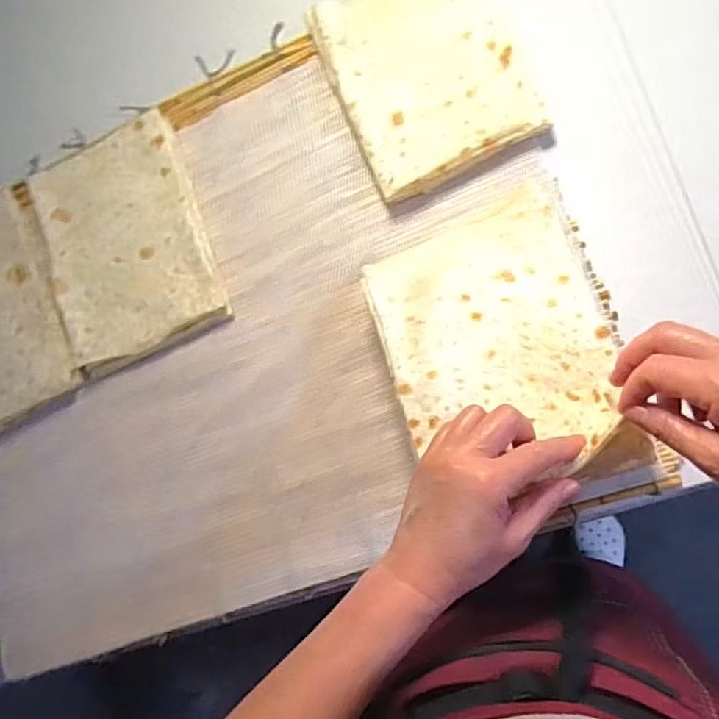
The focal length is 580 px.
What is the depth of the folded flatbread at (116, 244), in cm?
58.7
